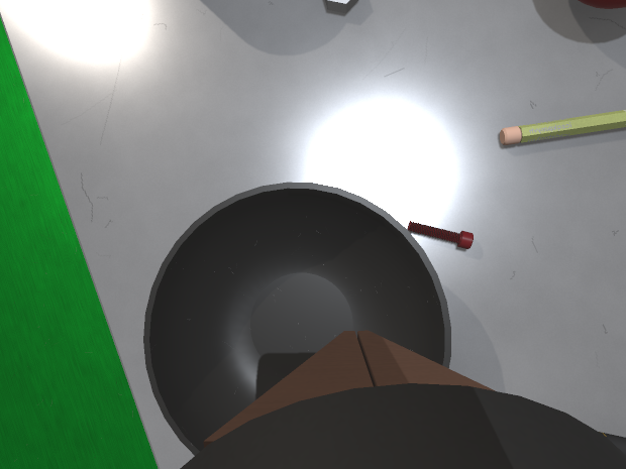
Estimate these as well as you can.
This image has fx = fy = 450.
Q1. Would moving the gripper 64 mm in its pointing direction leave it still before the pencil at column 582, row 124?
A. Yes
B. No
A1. A

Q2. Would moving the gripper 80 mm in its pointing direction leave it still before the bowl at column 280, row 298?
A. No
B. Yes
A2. B

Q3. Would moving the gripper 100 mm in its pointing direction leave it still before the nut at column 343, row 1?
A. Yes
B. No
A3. A

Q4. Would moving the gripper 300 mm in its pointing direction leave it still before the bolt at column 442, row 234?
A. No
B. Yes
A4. A

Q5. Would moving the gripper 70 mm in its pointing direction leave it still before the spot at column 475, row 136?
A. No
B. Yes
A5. B

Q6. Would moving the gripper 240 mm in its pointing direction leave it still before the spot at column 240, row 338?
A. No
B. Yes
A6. A

